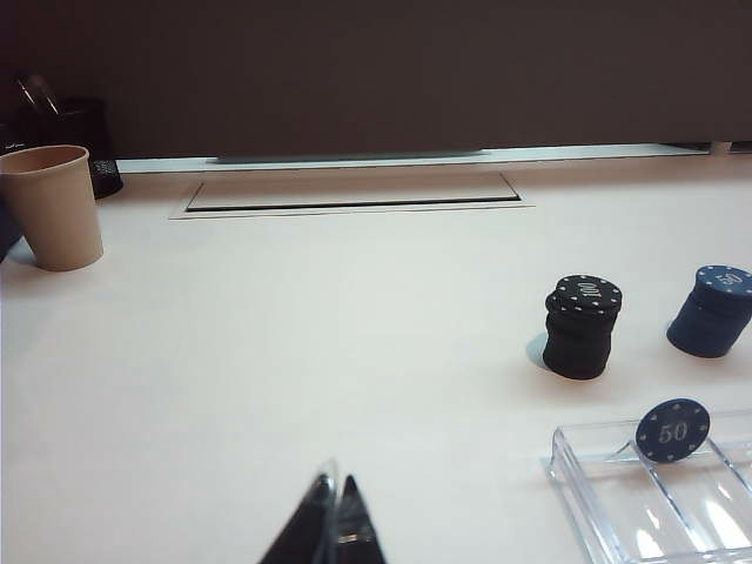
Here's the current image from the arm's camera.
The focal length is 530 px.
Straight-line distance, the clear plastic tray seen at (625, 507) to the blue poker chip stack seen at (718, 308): 6 inches.
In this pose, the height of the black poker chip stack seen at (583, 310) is 2 inches.
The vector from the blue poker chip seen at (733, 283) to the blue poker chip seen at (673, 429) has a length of 5 inches.
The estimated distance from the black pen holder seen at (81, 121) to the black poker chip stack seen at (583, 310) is 22 inches.
